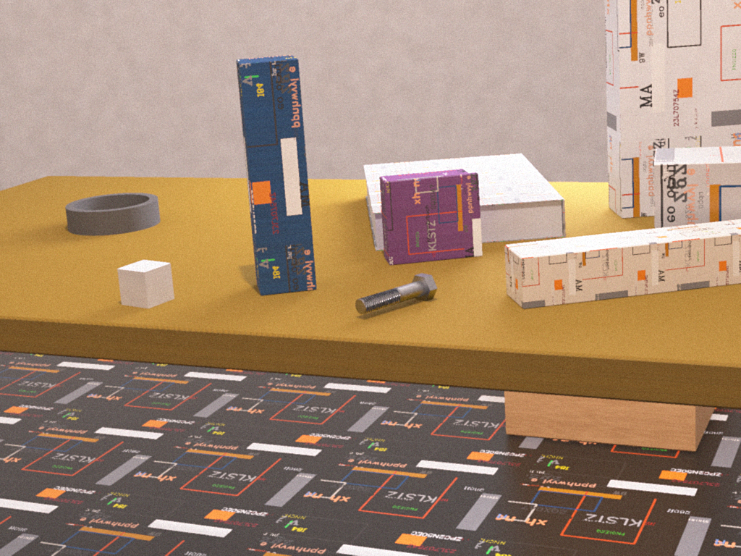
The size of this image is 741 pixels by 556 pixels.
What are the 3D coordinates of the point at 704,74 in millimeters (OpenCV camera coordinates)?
(300, -182, 1170)

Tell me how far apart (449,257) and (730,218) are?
0.230 metres

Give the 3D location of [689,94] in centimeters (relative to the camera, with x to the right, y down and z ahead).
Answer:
(28.7, -16.5, 117.3)

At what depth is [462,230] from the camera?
1.089 metres

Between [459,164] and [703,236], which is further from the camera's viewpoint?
[459,164]

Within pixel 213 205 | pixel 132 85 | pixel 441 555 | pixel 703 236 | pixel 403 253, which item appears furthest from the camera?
pixel 132 85

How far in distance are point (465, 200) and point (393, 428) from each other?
1.525 meters

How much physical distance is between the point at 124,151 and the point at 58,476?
2.247 meters

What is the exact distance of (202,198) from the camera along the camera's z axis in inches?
56.50

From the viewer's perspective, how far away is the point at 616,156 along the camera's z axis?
120.2 cm

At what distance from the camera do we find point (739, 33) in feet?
3.814

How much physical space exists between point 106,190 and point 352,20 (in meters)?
3.041

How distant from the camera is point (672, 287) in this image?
0.955 metres

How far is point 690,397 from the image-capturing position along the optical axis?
0.812m

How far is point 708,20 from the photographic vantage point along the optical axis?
3.799 feet

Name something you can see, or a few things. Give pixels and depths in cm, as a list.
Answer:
- box (276,174): 100.0 cm

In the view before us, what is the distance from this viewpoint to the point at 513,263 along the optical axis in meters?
0.951

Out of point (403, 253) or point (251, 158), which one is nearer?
point (251, 158)
